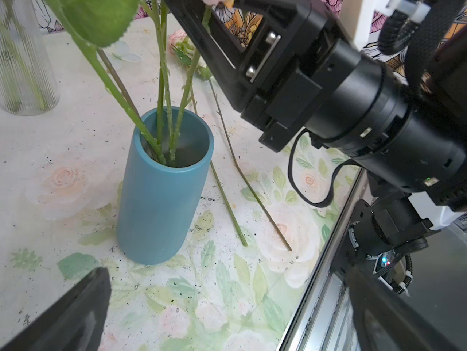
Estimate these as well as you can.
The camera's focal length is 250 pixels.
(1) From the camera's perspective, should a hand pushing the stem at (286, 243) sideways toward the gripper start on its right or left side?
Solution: Right
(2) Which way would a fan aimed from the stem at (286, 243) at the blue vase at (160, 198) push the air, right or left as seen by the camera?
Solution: Left
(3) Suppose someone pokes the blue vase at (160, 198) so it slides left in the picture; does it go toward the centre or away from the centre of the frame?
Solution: Away from the centre
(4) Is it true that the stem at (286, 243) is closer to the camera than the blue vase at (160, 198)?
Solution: No
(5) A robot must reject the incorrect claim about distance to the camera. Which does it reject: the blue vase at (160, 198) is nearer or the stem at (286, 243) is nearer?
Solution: The stem is nearer
